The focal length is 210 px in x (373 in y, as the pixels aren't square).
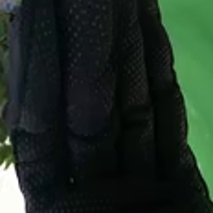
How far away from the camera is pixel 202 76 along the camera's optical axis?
1082 mm

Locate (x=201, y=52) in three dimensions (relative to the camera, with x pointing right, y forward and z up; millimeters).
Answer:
(507, 1076, 163)

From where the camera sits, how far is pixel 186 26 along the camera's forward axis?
43.21 inches

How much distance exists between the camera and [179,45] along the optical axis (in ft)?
3.689

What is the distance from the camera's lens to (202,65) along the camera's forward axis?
1.078m

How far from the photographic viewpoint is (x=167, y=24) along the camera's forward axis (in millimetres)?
1140

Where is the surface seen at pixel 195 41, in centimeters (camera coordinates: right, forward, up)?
(48.0, 108.3, 19.8)

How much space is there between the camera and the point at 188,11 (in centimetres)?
108.4

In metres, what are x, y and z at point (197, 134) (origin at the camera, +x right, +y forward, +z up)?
(0.497, 1.120, -0.087)

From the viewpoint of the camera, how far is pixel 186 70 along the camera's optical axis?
111.8 cm

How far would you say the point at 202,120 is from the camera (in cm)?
110.2

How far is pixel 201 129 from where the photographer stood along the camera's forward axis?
1.111 meters
